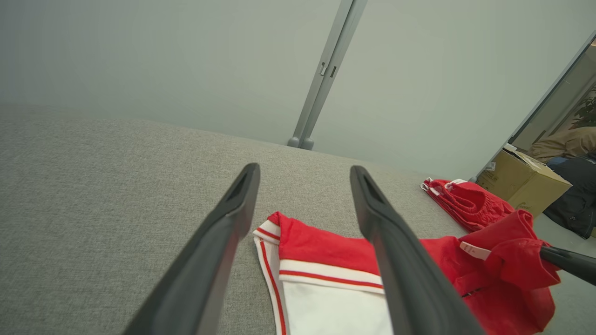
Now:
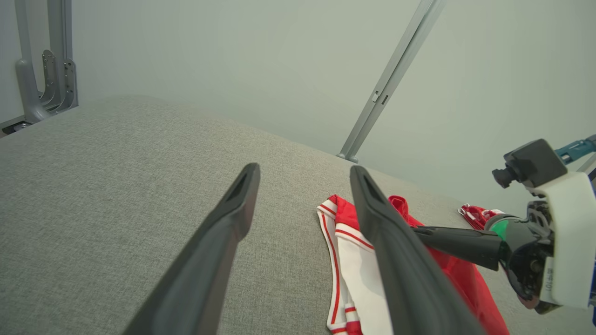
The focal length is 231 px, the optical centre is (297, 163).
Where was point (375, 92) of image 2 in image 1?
[321, 64]
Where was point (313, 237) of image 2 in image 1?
[248, 281]
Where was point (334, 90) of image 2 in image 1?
[275, 66]
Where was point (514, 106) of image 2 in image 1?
[462, 66]
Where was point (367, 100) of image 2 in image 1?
[314, 74]
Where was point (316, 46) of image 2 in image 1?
[245, 14]
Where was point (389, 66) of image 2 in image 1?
[333, 32]
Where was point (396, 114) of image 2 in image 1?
[347, 86]
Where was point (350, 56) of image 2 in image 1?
[288, 24]
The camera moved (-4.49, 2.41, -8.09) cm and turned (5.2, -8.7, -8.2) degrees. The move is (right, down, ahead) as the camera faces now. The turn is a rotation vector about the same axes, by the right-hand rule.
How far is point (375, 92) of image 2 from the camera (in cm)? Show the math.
In image 1: (321, 64)
Lens distortion: small
With the camera's turn undone = (321, 64) rotated by (-5.2, 8.7, 8.2) degrees = (368, 92)
Disparity in x = 368 - 375 = -7 px, too small to triangulate
Depth ≈ 71.6 cm
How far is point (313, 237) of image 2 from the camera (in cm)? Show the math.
In image 1: (248, 281)
Lens distortion: small
With the camera's turn undone = (248, 281) rotated by (-5.2, 8.7, 8.2) degrees = (264, 299)
Disparity in y = 299 - 237 = 62 px
Pixels from centre = 299 - 163 = 136 px
Depth = (focal length * move down - pixels from centre * move ahead) / disparity = (231 * 2.41 - 136 * (-8.09)) / 62 = (556.71 - (-1100.24)) / 62 = 1656.95 / 62 = 26.7 cm
